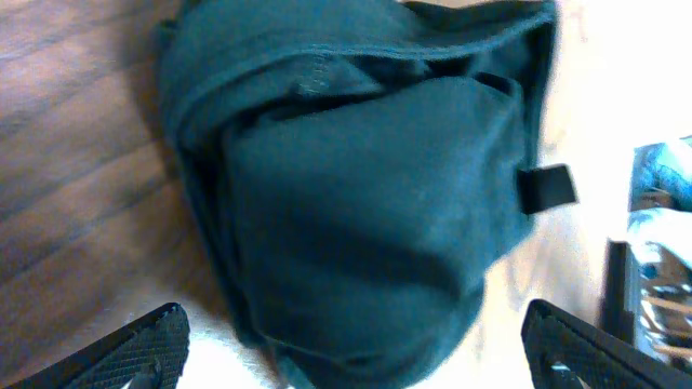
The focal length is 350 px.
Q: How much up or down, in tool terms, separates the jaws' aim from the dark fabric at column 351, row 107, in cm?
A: Up: 5.2 cm
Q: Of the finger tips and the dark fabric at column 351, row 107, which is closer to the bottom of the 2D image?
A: The finger tips
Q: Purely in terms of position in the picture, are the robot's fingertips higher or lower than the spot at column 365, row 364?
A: Higher
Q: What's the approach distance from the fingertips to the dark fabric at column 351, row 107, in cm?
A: 2.3 cm
